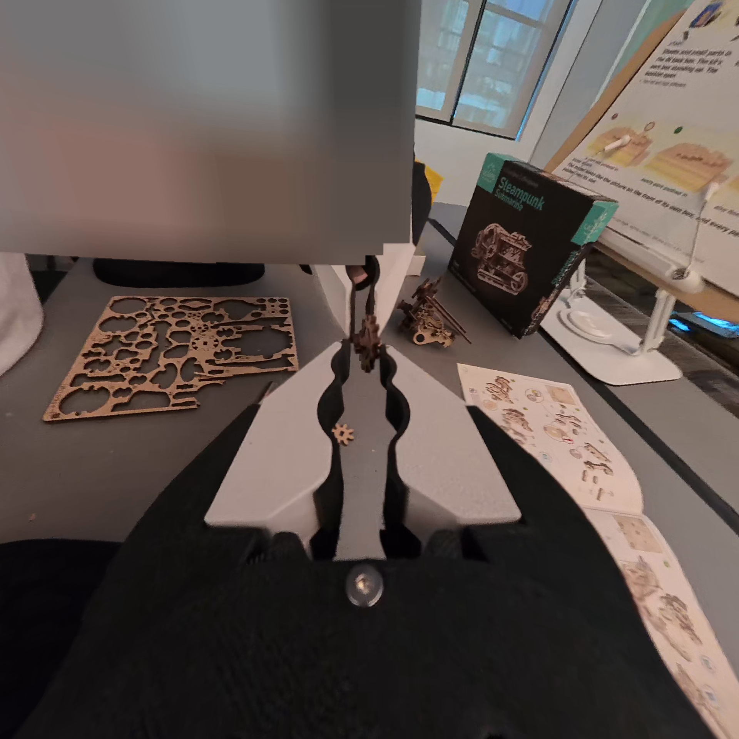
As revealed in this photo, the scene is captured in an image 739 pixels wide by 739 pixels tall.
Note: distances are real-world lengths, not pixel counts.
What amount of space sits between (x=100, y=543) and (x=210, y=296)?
26.1 centimetres

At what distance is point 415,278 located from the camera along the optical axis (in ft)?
1.615

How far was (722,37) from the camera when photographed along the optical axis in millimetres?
309

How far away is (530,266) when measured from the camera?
0.382 metres

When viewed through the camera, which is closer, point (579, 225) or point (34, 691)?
point (34, 691)

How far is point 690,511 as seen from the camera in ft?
0.892

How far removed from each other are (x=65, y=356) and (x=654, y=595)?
1.599 ft

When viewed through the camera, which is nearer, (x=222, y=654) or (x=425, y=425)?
(x=222, y=654)

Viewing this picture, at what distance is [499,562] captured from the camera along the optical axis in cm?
5.7

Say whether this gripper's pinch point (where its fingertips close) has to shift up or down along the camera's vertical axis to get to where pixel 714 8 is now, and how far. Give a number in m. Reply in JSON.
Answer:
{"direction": "up", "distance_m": 0.359}

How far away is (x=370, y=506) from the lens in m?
0.223

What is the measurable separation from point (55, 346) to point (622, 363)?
2.083 ft

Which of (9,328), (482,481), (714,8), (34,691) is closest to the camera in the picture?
(482,481)

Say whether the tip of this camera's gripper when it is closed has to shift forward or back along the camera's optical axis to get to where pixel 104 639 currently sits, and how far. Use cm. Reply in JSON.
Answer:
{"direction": "back", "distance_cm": 10.6}

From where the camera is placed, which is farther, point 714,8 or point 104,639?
point 714,8

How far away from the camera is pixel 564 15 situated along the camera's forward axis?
242.7cm

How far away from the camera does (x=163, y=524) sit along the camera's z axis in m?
0.063

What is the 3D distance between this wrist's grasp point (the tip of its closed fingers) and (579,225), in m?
0.309

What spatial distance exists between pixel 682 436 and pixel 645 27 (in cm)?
371.8

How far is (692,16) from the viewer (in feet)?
1.098

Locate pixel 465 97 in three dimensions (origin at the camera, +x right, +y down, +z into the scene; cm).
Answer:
(81.8, -231.0, 263.0)

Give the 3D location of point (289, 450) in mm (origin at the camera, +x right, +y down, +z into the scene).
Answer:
(-21, 21, 79)

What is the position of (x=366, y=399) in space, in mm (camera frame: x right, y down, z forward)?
(-3, 28, 295)

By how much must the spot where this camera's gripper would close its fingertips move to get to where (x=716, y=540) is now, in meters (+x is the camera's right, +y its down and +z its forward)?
(0.288, 0.155, 0.103)

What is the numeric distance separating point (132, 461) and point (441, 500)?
0.235 m

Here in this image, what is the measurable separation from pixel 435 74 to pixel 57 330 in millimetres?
3291

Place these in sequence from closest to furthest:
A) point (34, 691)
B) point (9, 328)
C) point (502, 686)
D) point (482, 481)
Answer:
point (502, 686), point (482, 481), point (34, 691), point (9, 328)
